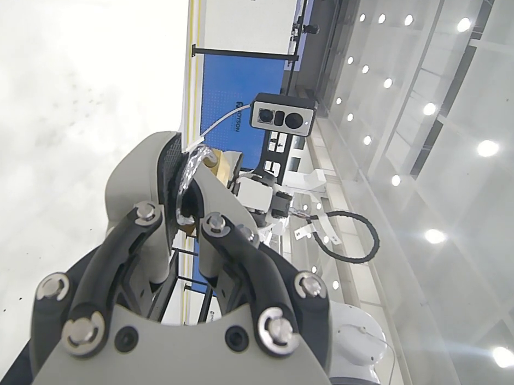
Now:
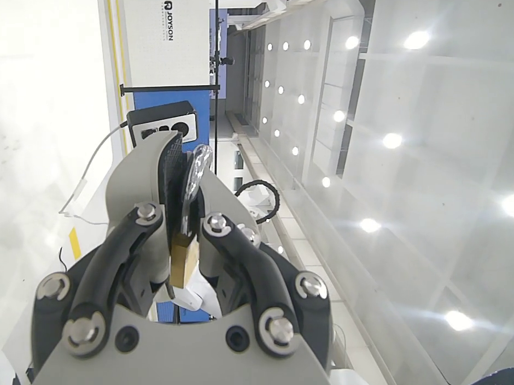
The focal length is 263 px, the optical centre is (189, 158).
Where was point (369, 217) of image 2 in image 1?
[436, 227]
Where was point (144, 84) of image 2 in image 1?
[216, 47]
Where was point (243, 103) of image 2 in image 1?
[318, 78]
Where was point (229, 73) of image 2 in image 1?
[309, 43]
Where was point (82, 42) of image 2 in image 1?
out of view
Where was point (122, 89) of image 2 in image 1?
[194, 50]
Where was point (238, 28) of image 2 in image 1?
out of view
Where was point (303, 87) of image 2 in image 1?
[393, 69]
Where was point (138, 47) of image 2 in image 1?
[216, 5]
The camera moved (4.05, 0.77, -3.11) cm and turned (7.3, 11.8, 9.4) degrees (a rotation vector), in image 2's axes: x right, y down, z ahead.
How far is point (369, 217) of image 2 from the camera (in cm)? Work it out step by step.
In image 1: (436, 227)
Lens distortion: too large to triangulate
Depth ≈ 596.6 cm
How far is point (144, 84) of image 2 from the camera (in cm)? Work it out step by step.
In image 1: (216, 47)
Lens distortion: small
With the camera's turn undone = (216, 47) rotated by (-7.3, -11.8, -9.4) degrees = (147, 86)
Parallax in x = 147 - 144 = 3 px, too small to triangulate
Depth ≈ 313.8 cm
